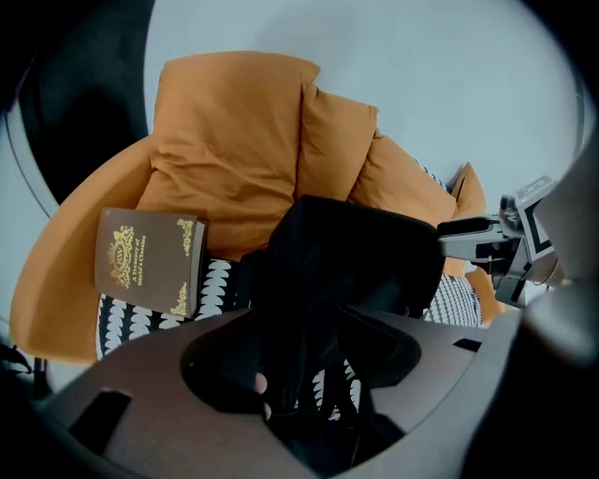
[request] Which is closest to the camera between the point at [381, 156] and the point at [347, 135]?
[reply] point at [347, 135]
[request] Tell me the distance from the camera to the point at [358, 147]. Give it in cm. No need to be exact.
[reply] 27
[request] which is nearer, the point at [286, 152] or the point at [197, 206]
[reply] point at [197, 206]
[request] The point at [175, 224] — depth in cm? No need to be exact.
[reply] 17
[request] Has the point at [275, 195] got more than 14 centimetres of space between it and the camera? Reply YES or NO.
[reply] YES
